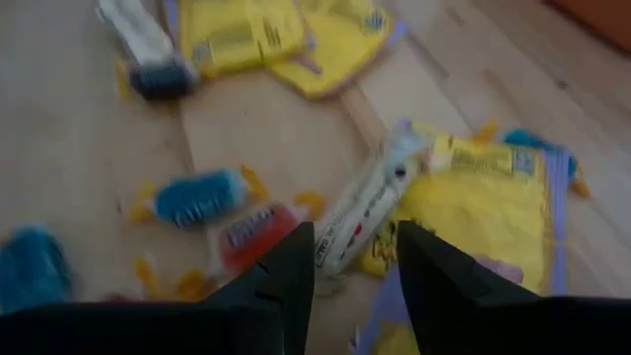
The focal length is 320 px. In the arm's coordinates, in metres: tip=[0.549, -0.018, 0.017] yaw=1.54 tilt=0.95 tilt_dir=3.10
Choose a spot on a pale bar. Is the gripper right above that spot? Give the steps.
Pale bar: at (367, 209)
Where the gripper would land: (347, 242)
Offset right in the image ≈ 0.008 m
Offset up in the image ≈ 0.011 m
Image right, in the arm's axes = (cos(yaw), sin(yaw)) = (cos(1.54), sin(1.54)) = (0.031, 1.000)
Image up, in the arm's axes = (-sin(yaw), cos(yaw)) = (-1.000, 0.031)
Move = offset right × image right + offset up × image up = 0.008 × (0.031, 1.000) + 0.011 × (-1.000, 0.031) = (-0.011, 0.008) m
Target = tip + move = (0.549, -0.018) + (-0.011, 0.008) = (0.538, -0.010) m
Distance to move = √((-0.011)² + 0.008²) = 0.014 m
Lined up (within 0.02 m)? 0.014 < 0.02, so yes
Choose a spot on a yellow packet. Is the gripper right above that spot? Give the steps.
Yellow packet: at (483, 213)
Where the gripper would land: (347, 242)
Offset right in the image ≈ 0.054 m
Offset up in the image ≈ 0.013 m
Image right, in the arm's axes = (cos(yaw), sin(yaw)) = (cos(1.54), sin(1.54)) = (0.031, 1.000)
Image up, in the arm's axes = (-sin(yaw), cos(yaw)) = (-1.000, 0.031)
Move = offset right × image right + offset up × image up = 0.054 × (0.031, 1.000) + 0.013 × (-1.000, 0.031) = (-0.011, 0.054) m
Target = tip + move = (0.549, -0.018) + (-0.011, 0.054) = (0.538, 0.036) m
Distance to move = √((-0.011)² + 0.054²) = 0.055 m
Lined up (within 0.02 m)? 0.055 ≥ 0.02, so no
